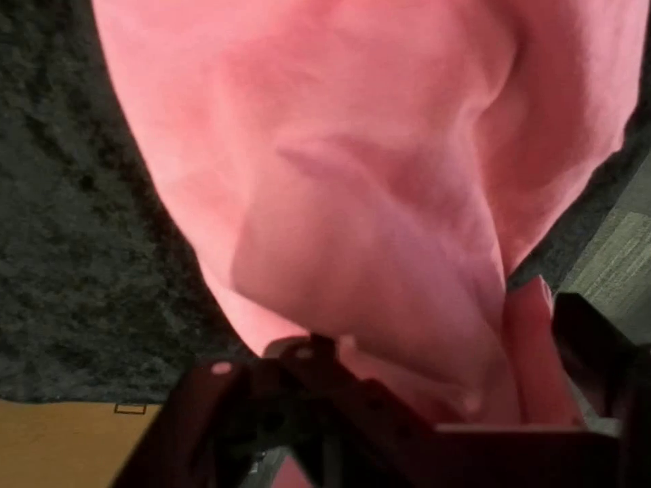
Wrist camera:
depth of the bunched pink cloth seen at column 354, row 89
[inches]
The camera is 4.8 in from the bunched pink cloth seen at column 354, row 89.

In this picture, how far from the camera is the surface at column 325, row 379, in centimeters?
10.9 cm.

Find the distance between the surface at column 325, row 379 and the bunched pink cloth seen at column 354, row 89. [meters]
Around 0.070 m.

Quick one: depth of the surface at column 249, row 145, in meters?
I'd say 0.127 m.

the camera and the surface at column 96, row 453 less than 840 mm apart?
yes

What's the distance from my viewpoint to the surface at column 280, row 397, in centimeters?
Maybe 11.3 cm.

